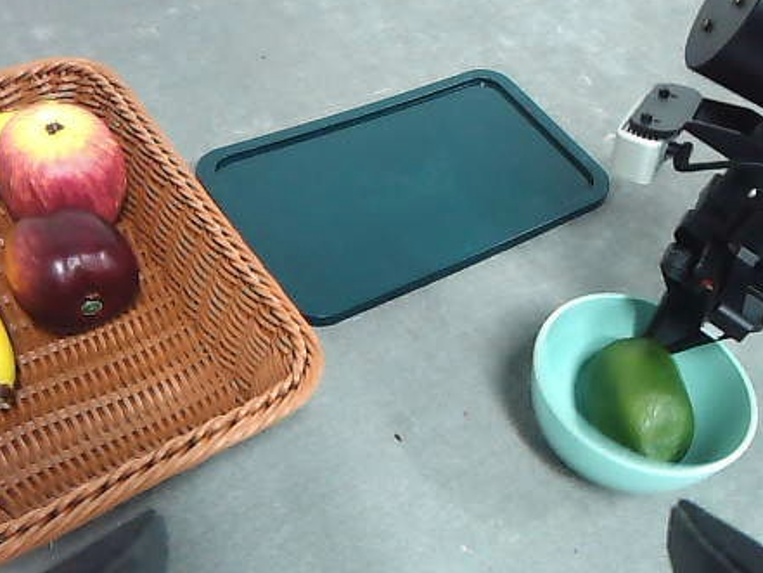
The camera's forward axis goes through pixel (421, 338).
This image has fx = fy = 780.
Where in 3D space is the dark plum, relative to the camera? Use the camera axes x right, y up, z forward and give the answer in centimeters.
(-17.6, 3.7, 39.8)
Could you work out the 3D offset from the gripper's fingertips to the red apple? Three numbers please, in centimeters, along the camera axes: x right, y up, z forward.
(-19.3, 12.3, 29.7)
